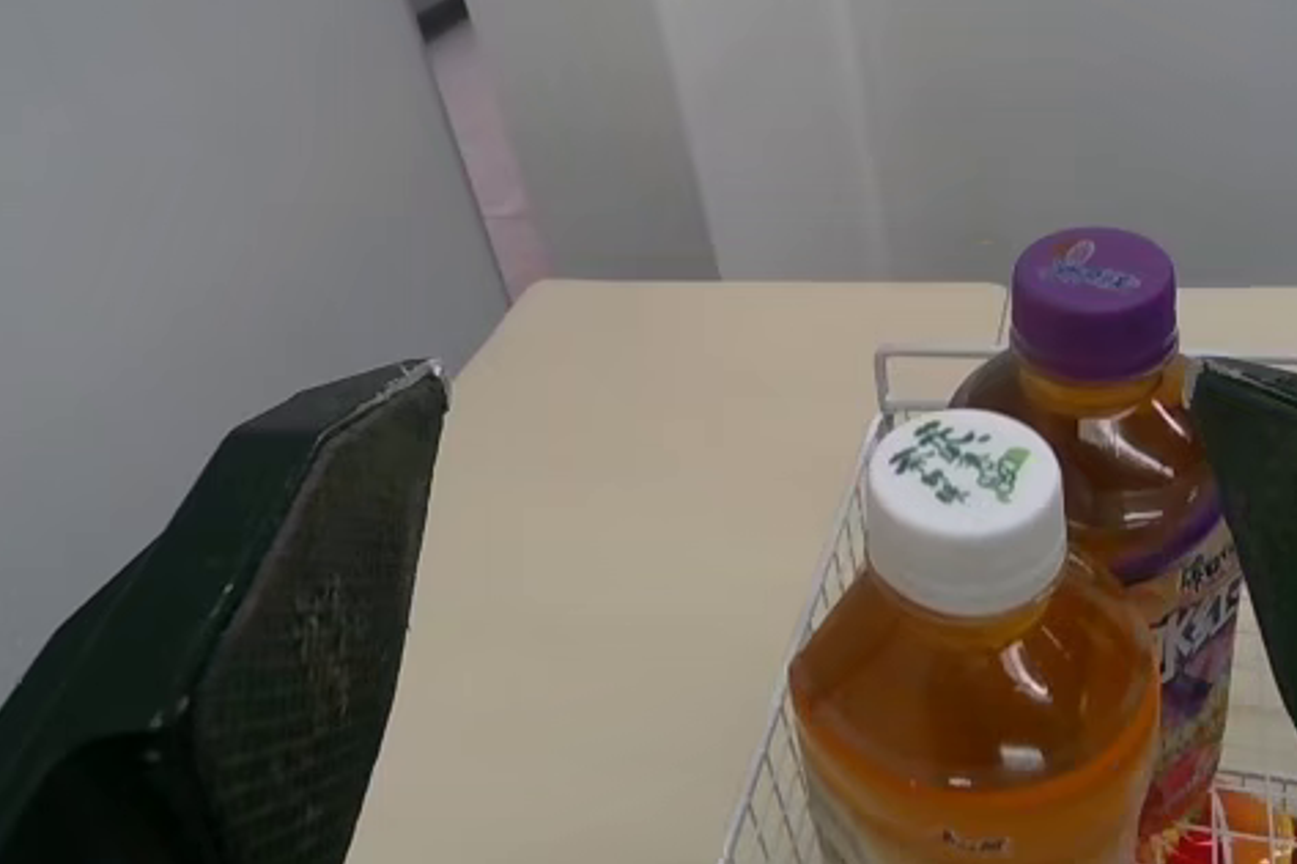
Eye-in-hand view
Q1. How far from the camera would you say the white-capped orange bottle @ (977, 684) is?
[A] 0.165m
[B] 0.093m
A1. [A] 0.165m

Q2. What's the minimum gripper opening that fits around the cap @ (963, 508)?
[A] 0.049m
[B] 0.017m
[C] 0.029m
A2. [C] 0.029m

Q3. Estimate how far the cap @ (963, 508) lies from the white-capped orange bottle @ (977, 684) in the physical scene.
[A] 0.064m
[B] 0.028m
[C] 0.042m
A3. [B] 0.028m

